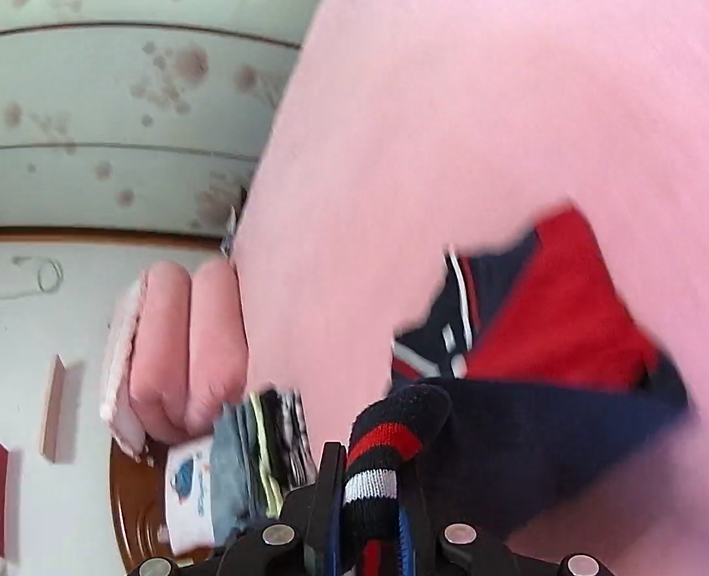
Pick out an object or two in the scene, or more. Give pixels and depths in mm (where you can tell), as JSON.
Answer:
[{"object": "striped hem", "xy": [379, 437]}, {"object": "jacket", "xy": [556, 327], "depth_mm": 233}]

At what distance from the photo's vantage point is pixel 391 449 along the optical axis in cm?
9.7

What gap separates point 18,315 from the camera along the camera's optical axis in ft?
5.439

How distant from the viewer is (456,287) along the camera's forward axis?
34.1 centimetres

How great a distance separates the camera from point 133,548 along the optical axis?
1148 millimetres

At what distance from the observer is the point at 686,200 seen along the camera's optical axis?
0.169 metres

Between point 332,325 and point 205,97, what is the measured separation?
1.894 metres

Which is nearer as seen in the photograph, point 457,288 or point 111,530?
point 457,288

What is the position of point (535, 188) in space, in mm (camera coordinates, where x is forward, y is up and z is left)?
(280, 80, -136)

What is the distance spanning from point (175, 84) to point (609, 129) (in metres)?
2.172

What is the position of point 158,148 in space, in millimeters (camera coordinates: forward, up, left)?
(2054, 852, 1118)

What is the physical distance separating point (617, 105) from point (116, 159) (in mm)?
2465

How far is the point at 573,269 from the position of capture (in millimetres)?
231

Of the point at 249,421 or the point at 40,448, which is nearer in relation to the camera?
the point at 249,421

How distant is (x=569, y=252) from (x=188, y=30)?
2114 mm

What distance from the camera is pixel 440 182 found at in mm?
390

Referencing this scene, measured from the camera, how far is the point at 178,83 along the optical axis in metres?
1.802

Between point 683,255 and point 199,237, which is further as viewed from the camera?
point 199,237
